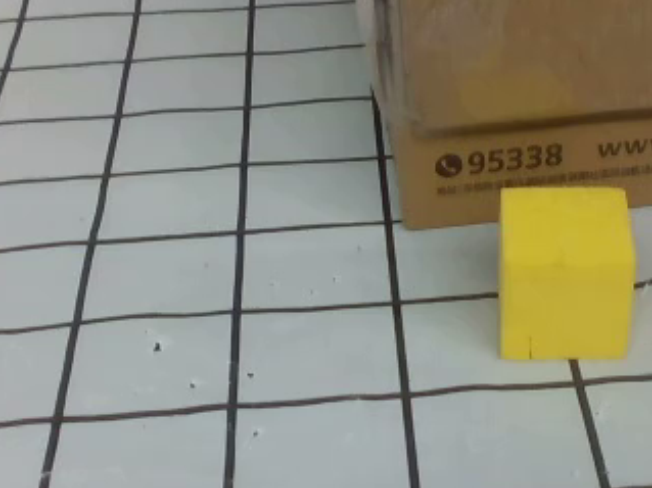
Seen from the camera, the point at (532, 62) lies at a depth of 36 centimetres.
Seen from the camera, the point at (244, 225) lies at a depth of 42 centimetres.
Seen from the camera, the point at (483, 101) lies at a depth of 37 centimetres.
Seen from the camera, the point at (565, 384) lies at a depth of 34 centimetres.
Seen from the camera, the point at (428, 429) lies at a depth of 33 centimetres.
